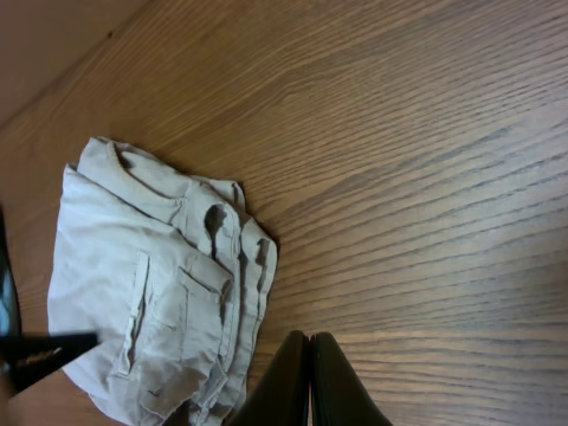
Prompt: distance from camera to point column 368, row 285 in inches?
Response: 11.4

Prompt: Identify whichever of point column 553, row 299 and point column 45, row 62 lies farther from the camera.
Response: point column 45, row 62

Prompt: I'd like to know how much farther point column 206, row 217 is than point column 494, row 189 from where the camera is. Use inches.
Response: 4.5

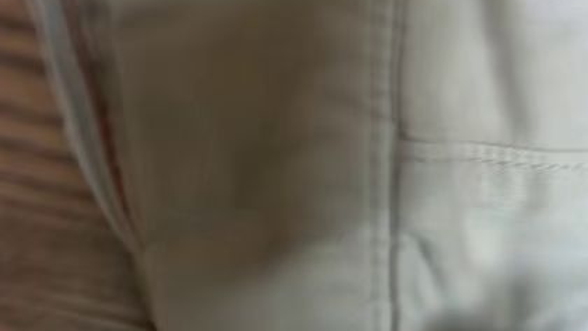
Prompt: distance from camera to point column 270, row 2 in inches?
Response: 3.2

